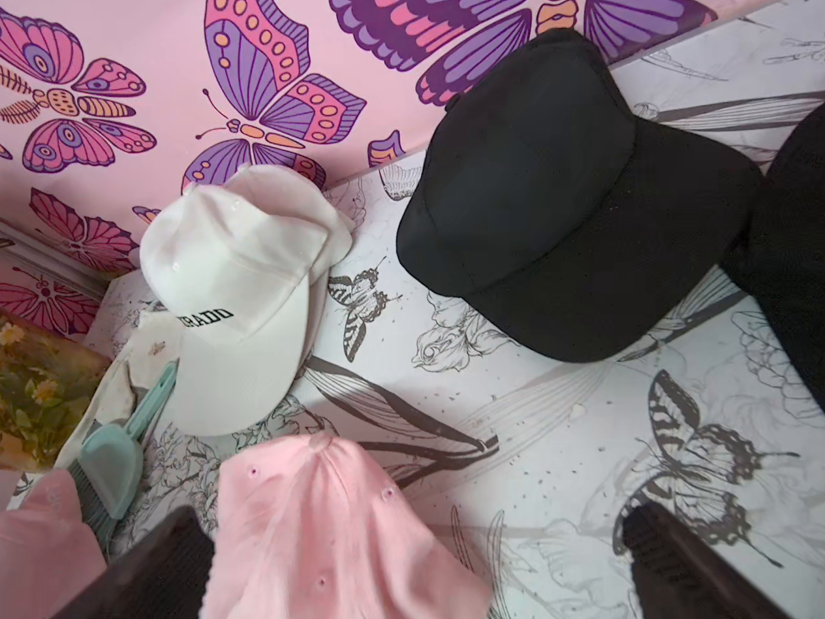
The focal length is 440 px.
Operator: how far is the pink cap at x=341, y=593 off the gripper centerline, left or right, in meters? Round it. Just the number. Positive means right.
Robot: -0.04
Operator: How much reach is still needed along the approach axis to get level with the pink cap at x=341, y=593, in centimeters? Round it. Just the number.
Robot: 7
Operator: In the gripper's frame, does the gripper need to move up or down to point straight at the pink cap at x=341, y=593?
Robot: down
